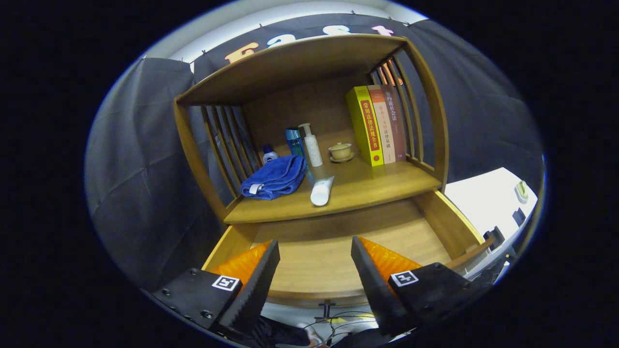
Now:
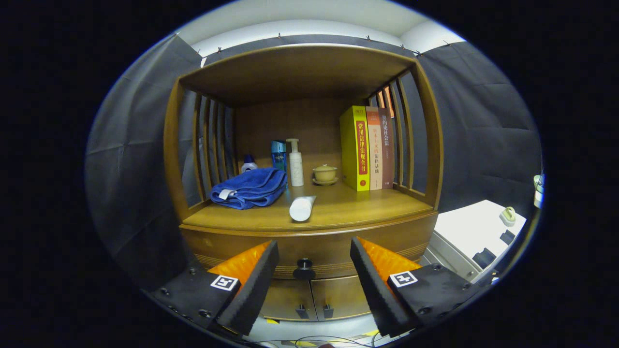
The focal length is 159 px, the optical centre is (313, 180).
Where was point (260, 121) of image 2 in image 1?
[267, 110]
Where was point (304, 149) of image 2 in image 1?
[318, 130]
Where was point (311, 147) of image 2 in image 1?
[324, 127]
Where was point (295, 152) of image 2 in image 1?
[309, 135]
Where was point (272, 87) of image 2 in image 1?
[267, 76]
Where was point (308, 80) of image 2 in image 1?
[303, 62]
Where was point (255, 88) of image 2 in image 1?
[249, 81]
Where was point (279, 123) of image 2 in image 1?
[286, 109]
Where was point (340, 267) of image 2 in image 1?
hidden
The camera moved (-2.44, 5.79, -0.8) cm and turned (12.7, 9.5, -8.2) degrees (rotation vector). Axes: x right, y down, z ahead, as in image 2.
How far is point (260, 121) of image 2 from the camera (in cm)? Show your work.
Match in image 1: (267, 110)
Lens distortion: too large to triangulate
Depth ≈ 62.1 cm
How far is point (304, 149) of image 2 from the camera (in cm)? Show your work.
Match in image 1: (318, 130)
Lens distortion: too large to triangulate
Depth ≈ 65.3 cm
